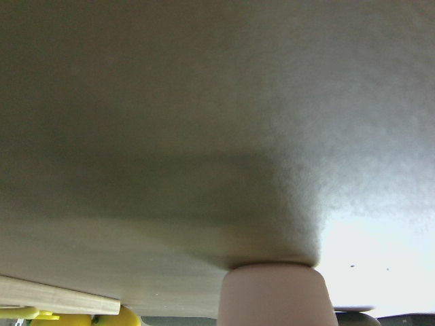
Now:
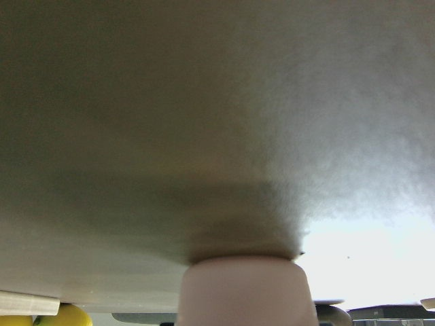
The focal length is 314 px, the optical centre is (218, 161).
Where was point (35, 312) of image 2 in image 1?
[103, 311]
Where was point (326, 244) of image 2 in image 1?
[372, 259]
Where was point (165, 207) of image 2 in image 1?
[274, 236]
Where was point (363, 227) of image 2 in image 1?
[402, 248]
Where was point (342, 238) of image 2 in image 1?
[385, 255]
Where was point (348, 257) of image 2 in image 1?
[387, 269]
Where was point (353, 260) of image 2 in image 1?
[390, 271]
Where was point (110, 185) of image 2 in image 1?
[251, 225]
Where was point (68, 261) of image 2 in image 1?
[169, 268]
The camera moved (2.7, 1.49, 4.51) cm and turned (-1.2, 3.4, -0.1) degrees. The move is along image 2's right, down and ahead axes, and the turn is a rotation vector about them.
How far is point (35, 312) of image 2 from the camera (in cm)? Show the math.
Match in image 1: (103, 311)
Lens distortion: small
Without the rotation = (103, 311) rotated by (1.2, -3.4, 0.1) degrees = (82, 306)
Shift in x = 82 − 35 = 47 px
Pixels from centre = 82 − 218 = -136 px
Depth = (focal length × move right − pixels from centre × move ahead) / shift = (314 × 2.7 − (-136) × 4.51) / 47 = (847.8 − (-613.36)) / 47 = 1461.16 / 47 = 31.1 cm
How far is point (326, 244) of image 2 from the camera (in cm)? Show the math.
Match in image 1: (372, 259)
Lens distortion: small
Without the rotation = (372, 259) rotated by (1.2, -3.4, 0.1) degrees = (348, 250)
Shift in x = 348 − 326 = 22 px
Pixels from centre = 348 − 218 = 130 px
Depth = (focal length × move right − pixels from centre × move ahead) / shift = (314 × 2.7 − 130 × 4.51) / 22 = (847.8 − 586.3) / 22 = 261.5 / 22 = 11.9 cm
